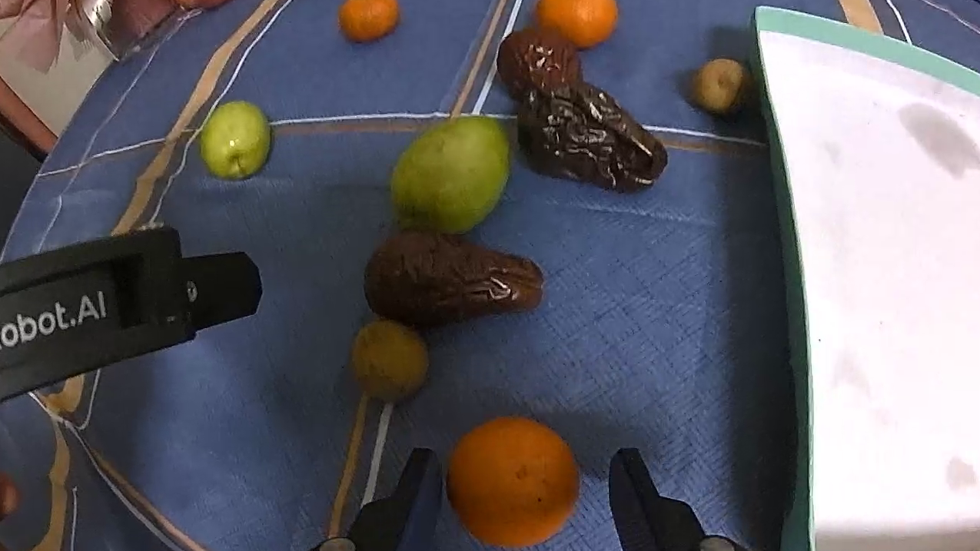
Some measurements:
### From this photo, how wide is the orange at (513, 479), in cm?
3.4 centimeters

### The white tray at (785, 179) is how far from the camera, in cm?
12.7 centimeters

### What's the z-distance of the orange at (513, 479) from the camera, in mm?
114 millimeters

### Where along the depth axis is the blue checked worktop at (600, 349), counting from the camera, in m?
0.149 meters

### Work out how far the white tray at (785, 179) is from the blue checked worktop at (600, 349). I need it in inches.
3.3 inches

